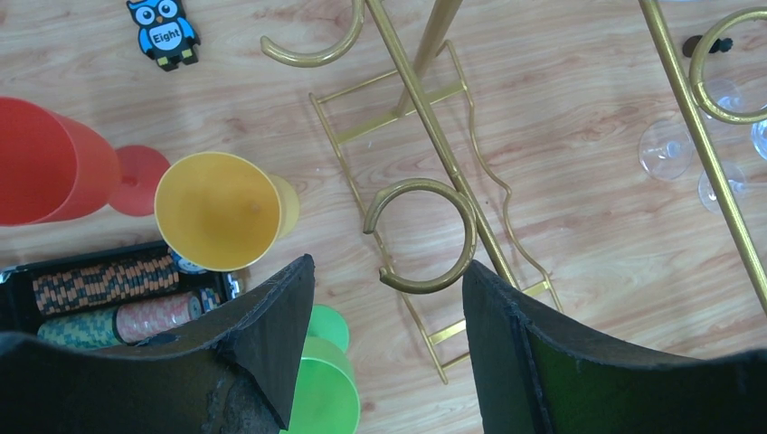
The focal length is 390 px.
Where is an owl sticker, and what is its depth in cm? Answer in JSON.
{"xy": [168, 38], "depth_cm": 39.2}
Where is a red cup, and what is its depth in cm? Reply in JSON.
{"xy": [60, 172], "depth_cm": 32.4}
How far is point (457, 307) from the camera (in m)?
0.463
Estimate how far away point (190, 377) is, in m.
0.056
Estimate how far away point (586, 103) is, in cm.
47.1
